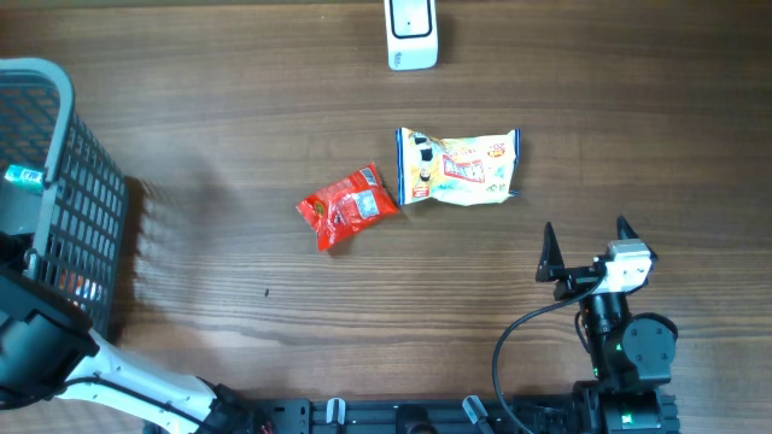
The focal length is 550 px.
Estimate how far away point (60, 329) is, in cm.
49.9
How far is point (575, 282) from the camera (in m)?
0.683
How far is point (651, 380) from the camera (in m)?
0.577
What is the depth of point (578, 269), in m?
0.688
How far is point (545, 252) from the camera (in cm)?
74.5
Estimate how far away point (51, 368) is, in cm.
50.8
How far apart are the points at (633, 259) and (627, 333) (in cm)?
15.8
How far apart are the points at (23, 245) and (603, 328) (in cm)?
77.1
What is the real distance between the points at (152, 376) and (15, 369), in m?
0.147
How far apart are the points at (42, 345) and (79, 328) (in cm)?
3.1
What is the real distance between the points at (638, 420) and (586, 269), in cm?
18.1
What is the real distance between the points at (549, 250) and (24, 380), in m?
0.585
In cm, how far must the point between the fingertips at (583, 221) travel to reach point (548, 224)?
5.2
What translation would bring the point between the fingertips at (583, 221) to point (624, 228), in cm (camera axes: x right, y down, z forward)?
4.9, 1.0, -1.5
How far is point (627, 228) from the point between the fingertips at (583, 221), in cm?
5.6
